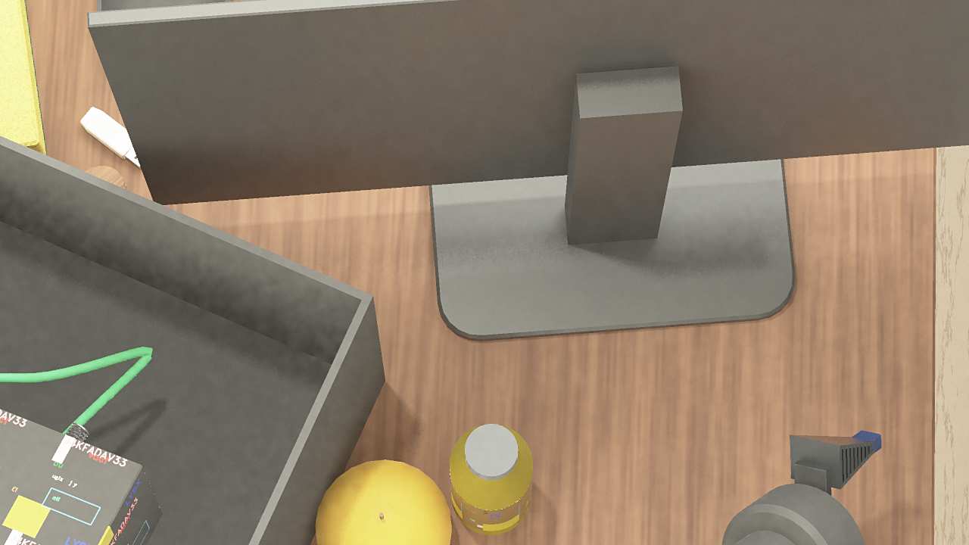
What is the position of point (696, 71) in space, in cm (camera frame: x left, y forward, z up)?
(-11.5, 176.9, 10.9)

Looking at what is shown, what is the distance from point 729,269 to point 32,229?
427mm

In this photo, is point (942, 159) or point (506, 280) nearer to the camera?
point (506, 280)

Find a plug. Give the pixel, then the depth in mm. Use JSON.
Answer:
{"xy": [110, 134], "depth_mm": 2024}

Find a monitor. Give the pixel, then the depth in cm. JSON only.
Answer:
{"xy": [545, 132], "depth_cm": 186.0}

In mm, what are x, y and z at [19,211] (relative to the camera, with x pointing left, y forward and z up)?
(279, 1962, 37)

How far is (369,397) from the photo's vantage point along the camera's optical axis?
195.1 centimetres

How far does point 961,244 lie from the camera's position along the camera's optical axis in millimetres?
2417

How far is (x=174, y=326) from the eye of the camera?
200.2 centimetres

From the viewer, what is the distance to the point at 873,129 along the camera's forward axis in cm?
190.5

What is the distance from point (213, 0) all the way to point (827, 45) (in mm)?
469

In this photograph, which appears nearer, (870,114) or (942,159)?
(870,114)

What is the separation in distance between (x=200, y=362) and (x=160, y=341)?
28mm

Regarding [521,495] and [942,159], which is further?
[942,159]

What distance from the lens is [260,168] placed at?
1886 millimetres

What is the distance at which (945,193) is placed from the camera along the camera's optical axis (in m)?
2.523

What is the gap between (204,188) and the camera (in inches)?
75.48

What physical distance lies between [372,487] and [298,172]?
7.41 inches

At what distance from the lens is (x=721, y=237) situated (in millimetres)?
2008
